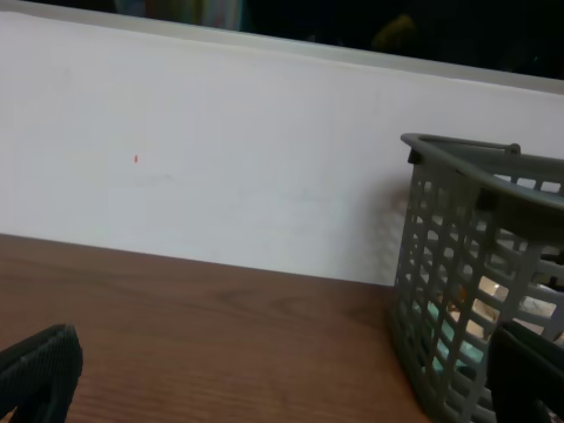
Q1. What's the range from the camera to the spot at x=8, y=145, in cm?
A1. 59.8 cm.

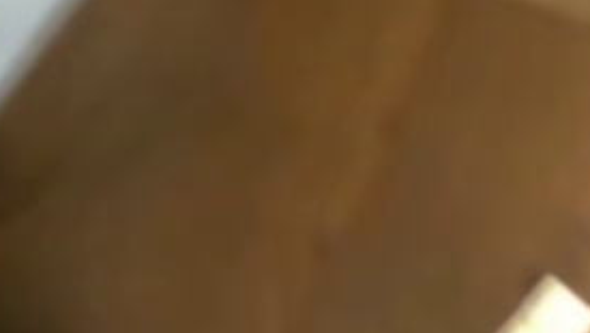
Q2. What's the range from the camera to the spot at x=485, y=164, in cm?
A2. 56.0 cm.

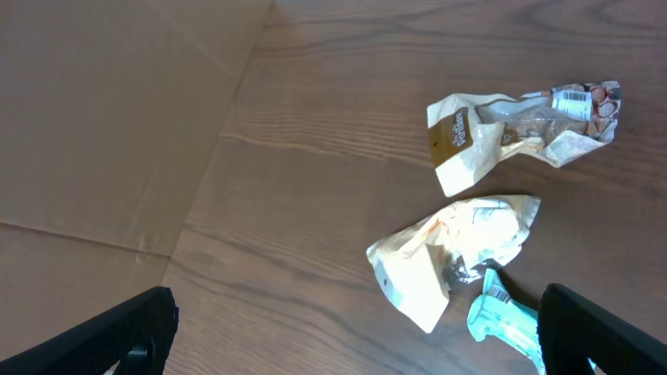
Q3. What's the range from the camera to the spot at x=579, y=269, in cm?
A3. 36.6 cm.

